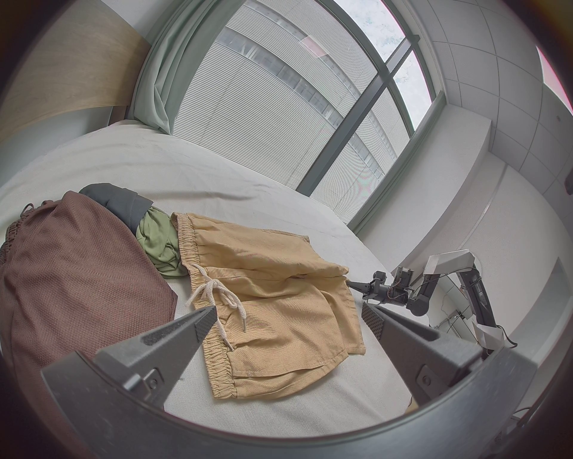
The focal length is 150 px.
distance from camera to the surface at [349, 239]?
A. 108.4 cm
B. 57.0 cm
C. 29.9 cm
A. 108.4 cm
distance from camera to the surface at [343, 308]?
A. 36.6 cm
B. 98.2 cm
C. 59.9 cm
A. 36.6 cm
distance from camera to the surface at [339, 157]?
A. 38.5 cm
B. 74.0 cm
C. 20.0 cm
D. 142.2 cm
D. 142.2 cm
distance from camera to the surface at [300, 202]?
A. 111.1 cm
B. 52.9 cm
A. 111.1 cm
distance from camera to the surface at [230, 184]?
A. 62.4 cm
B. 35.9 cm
A. 62.4 cm
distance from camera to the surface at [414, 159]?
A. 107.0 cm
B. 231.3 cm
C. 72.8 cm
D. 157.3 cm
D. 157.3 cm
